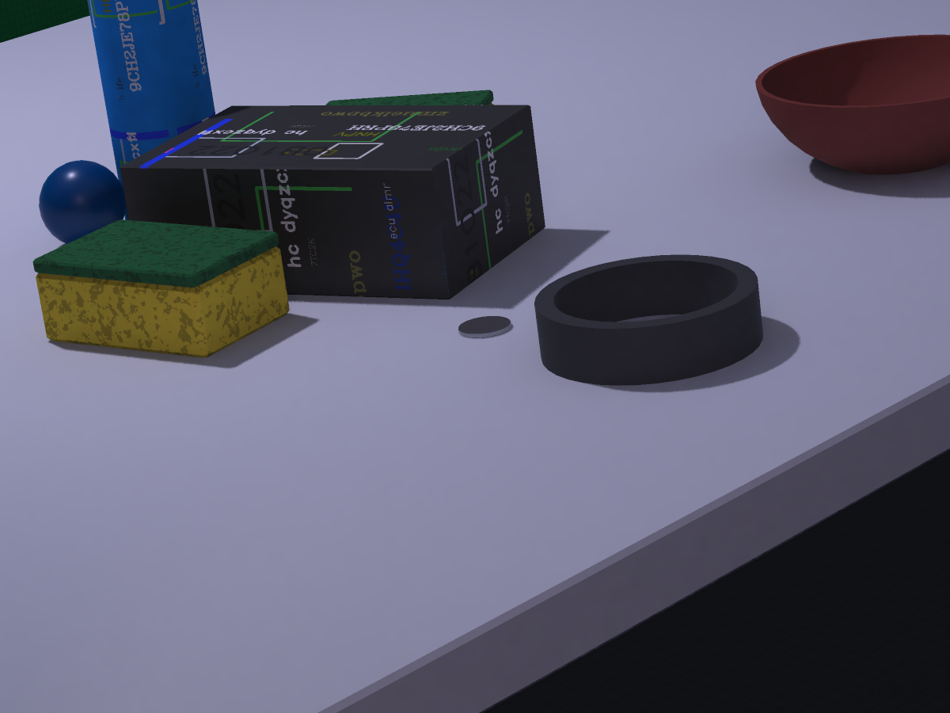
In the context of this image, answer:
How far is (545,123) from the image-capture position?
1538mm

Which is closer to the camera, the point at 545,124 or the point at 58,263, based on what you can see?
the point at 58,263

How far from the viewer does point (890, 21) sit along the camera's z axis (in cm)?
165.6

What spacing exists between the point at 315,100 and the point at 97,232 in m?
0.370

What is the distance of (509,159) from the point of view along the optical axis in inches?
51.85

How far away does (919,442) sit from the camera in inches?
43.05

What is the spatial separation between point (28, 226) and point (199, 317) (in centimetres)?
27.3

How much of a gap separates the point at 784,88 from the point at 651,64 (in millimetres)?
226

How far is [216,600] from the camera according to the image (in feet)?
3.238

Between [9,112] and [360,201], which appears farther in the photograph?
[9,112]

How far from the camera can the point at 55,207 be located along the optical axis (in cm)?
140.1

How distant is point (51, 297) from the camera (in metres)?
1.274

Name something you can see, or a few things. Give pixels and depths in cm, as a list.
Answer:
- box (355, 191): 127.1 cm
- ball (81, 200): 139.8 cm

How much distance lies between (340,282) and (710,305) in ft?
0.602

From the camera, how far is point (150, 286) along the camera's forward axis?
1.238 metres

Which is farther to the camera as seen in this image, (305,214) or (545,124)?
(545,124)

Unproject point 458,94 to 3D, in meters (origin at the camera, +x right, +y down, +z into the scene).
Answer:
(-0.008, -0.135, 1.474)

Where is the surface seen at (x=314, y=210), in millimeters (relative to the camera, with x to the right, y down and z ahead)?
(-72, -65, 1284)
